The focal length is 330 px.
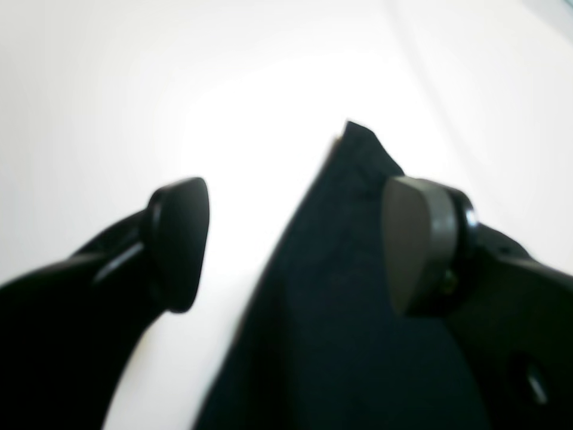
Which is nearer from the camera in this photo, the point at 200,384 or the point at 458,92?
the point at 200,384

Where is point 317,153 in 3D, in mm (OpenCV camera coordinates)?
(24, -46, 245)

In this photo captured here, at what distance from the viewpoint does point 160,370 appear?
18.4 centimetres

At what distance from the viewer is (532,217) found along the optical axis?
0.269m

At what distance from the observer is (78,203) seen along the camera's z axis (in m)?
0.198

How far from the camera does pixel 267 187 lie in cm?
23.0

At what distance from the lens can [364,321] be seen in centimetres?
21.8

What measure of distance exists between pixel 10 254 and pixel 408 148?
27.5 centimetres

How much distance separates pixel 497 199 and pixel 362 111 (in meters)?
0.137

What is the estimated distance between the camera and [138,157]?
0.214 metres

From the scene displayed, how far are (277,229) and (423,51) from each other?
21.7 cm

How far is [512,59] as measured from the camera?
31.2 cm

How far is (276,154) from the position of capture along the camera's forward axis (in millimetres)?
238

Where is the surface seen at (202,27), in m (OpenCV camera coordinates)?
(-0.064, -0.143, 0.252)

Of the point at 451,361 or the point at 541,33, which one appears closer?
the point at 451,361

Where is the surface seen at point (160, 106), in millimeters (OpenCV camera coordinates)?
(-86, -74, 227)

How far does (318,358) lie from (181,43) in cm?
24.2

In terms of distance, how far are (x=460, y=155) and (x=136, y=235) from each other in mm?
271

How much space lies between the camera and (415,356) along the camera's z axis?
0.219m

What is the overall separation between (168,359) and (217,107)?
16.9cm
